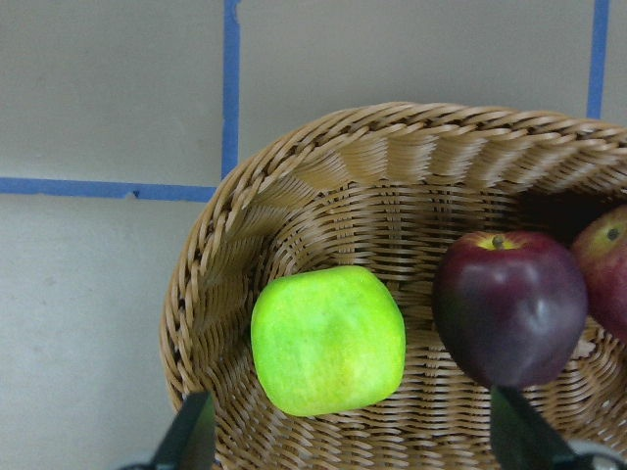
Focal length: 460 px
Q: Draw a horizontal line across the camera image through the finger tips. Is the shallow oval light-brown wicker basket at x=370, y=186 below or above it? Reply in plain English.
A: The shallow oval light-brown wicker basket at x=370, y=186 appears above the finger tips in the camera image.
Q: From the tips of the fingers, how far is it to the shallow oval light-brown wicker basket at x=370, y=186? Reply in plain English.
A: The shallow oval light-brown wicker basket at x=370, y=186 is located 14.4 centimeters from the end effector's fingertips.
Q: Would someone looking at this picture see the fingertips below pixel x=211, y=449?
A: No.
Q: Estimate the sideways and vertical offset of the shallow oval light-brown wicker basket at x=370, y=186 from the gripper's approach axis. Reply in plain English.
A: In the tool frame, pointing the fingers straight at the shallow oval light-brown wicker basket at x=370, y=186 calls for a shift of 2.1 centimeters right and 7.4 centimeters up.
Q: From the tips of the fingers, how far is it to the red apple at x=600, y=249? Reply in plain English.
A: The red apple at x=600, y=249 is located 16.6 centimeters from the end effector's fingertips.
